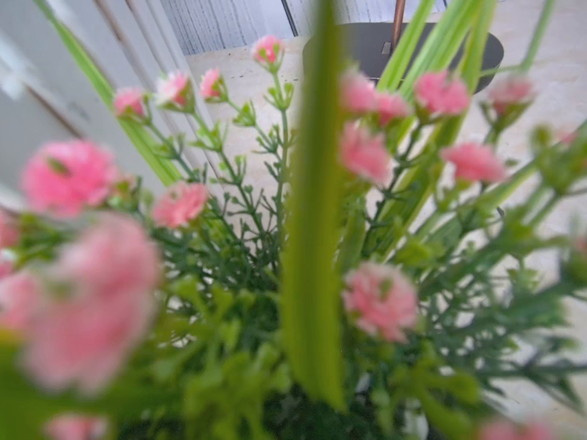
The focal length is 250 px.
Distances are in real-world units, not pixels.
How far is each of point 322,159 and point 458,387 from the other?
4.4 centimetres

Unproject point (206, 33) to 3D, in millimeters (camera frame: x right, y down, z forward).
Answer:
(-128, -257, 381)

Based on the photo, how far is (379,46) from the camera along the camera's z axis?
0.28 m

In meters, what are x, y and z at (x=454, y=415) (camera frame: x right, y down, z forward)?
(0.023, 0.026, 0.033)

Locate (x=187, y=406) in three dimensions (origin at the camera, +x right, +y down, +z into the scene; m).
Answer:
(-0.014, 0.024, 0.033)

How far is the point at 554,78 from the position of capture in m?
0.24

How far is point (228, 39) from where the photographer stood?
0.39 metres

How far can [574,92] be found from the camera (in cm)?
22.6

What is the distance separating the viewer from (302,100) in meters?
0.04

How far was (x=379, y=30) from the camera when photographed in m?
0.30

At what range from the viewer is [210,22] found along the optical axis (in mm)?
371

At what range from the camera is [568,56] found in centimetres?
25.3

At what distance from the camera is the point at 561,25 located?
28.2 cm
